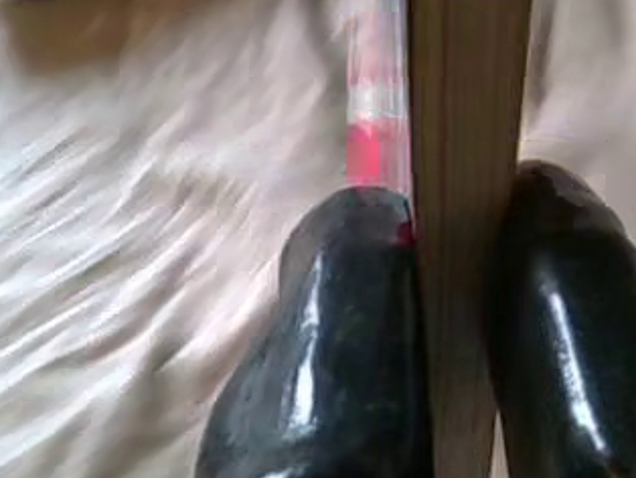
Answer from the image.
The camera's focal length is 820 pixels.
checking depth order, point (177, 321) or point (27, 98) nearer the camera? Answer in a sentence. Looking at point (177, 321) and point (27, 98), the camera sits closer to point (177, 321).
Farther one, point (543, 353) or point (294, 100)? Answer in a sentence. Comparing point (294, 100) and point (543, 353), the more distant object is point (294, 100).
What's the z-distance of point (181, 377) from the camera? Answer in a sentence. The scene depth at point (181, 377) is 42.5 centimeters.
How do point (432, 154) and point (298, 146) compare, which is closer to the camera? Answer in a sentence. Between point (298, 146) and point (432, 154), the nearer to the camera turns out to be point (432, 154).
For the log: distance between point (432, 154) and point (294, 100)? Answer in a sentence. distance from point (432, 154) to point (294, 100) is roughly 42.6 centimeters
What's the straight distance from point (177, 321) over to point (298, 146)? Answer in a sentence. Point (298, 146) lies at a distance from point (177, 321) of about 11.8 centimeters.
